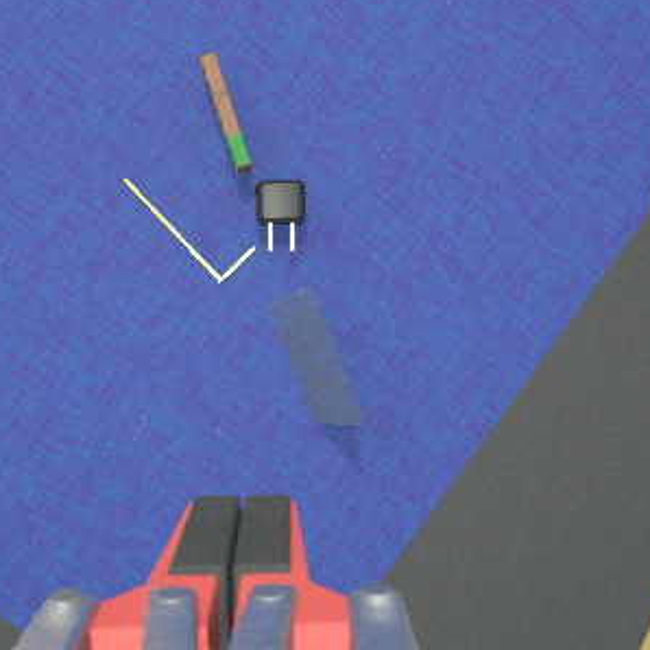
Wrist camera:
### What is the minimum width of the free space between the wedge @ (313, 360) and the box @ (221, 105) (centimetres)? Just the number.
7.4

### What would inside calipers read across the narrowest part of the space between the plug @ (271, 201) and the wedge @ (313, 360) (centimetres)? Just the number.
2.2

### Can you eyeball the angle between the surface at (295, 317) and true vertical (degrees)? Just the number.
20

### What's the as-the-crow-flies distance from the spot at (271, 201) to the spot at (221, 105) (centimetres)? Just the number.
5.7

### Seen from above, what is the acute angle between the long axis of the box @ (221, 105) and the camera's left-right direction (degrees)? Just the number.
72

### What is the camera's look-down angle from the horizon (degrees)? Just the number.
84

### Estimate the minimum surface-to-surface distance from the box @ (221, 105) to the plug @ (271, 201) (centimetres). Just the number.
0.9

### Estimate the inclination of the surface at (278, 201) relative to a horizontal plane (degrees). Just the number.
0

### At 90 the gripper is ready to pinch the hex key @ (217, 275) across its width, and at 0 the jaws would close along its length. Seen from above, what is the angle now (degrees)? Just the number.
48

